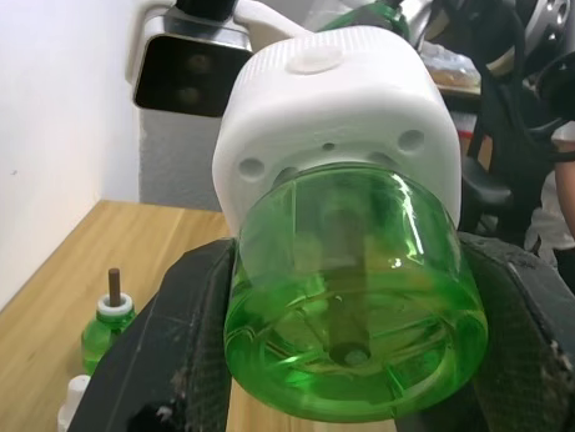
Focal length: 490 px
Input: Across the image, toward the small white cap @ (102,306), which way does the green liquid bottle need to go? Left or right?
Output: left
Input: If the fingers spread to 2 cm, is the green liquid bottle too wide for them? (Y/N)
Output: Y
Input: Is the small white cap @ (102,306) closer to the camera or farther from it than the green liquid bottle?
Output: farther
